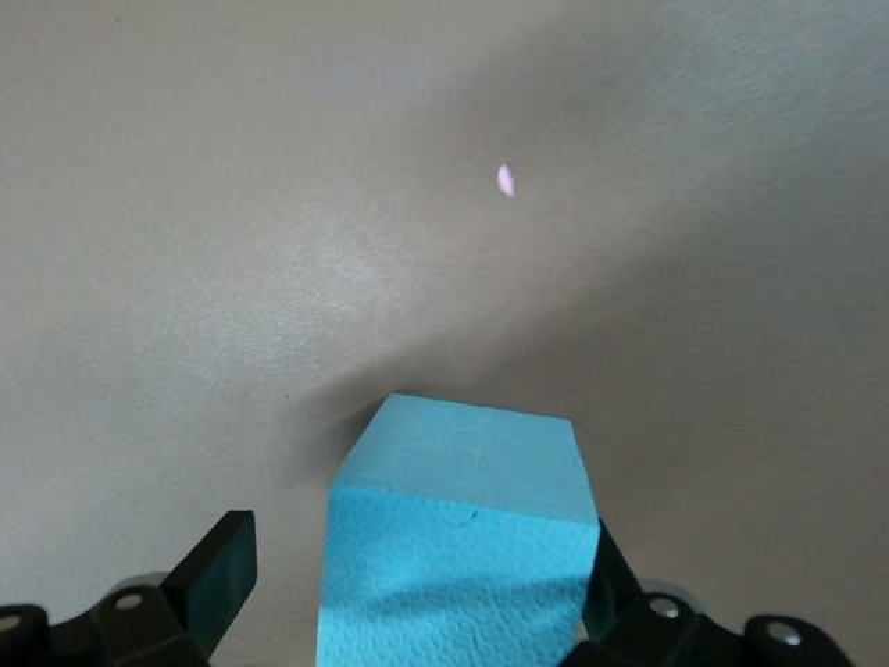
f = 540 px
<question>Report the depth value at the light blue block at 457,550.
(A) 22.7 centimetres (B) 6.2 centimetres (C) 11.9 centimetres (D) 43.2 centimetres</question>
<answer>(C) 11.9 centimetres</answer>
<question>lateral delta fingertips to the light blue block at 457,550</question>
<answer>right 1.2 centimetres</answer>
